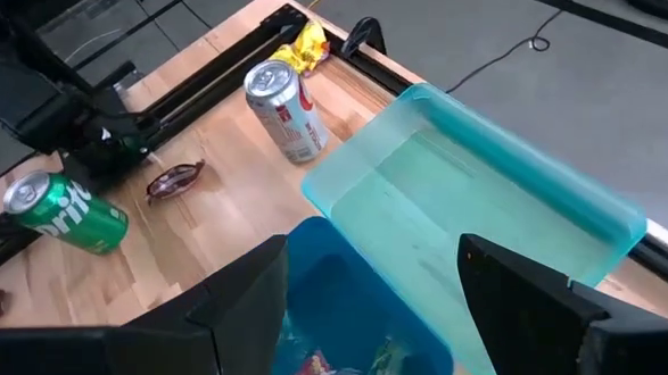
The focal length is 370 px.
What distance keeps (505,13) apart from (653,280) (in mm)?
1748

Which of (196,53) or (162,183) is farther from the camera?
(196,53)

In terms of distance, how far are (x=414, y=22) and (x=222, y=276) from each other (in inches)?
78.65

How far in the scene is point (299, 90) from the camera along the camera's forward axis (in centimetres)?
39.8

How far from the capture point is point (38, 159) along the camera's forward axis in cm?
64.0

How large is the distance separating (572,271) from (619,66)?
150.9 cm

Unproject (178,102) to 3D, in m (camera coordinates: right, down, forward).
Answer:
(-0.252, -0.137, 0.602)

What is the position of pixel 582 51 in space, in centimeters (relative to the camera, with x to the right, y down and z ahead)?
(102.9, -56.4, 148.9)

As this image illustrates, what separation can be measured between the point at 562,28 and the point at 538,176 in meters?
1.606

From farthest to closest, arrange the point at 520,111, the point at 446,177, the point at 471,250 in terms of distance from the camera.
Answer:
the point at 520,111 → the point at 446,177 → the point at 471,250

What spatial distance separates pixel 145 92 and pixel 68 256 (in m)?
0.300

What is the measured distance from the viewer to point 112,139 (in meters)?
0.531

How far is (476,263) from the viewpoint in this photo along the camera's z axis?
0.305 ft

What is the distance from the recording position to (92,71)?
2357mm

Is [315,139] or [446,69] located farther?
[446,69]

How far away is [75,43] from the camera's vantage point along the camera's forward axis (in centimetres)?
259.8

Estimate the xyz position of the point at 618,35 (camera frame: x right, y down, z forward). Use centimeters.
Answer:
(117.9, -63.0, 148.2)

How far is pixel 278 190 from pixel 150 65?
2151mm

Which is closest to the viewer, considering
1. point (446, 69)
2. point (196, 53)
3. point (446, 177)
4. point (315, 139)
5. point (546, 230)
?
point (546, 230)

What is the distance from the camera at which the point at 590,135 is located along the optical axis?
1300 mm

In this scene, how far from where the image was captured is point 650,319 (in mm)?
59

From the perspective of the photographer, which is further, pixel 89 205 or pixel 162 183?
pixel 162 183

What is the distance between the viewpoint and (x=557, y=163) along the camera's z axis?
330 millimetres
